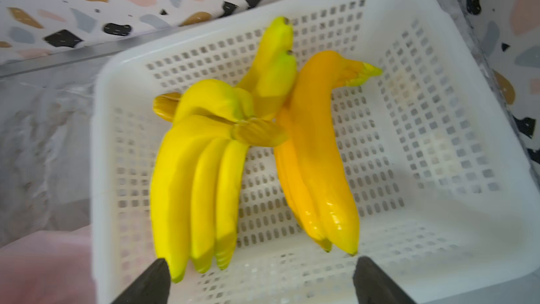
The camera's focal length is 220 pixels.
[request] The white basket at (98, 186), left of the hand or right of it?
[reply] left
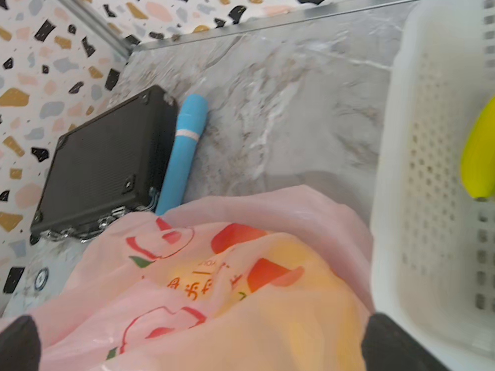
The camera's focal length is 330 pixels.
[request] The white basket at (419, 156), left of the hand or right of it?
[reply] right
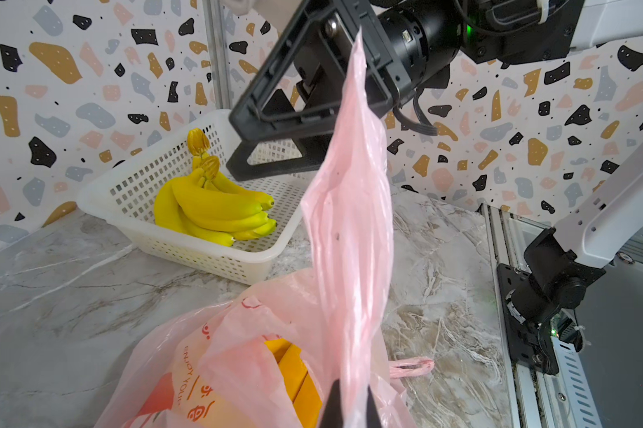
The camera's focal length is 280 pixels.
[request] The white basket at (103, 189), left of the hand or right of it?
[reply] left
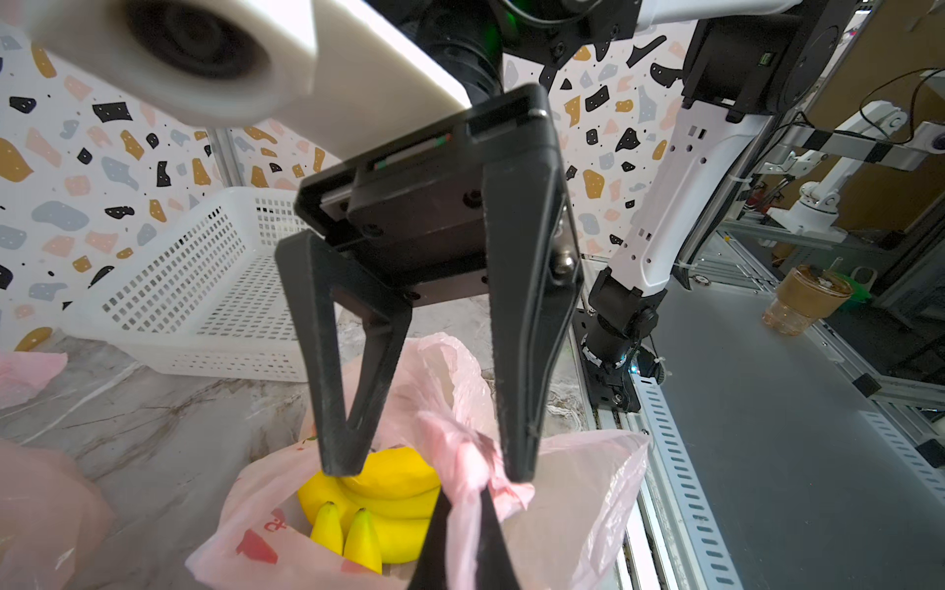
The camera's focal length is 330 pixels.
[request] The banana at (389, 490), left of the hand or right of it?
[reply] left
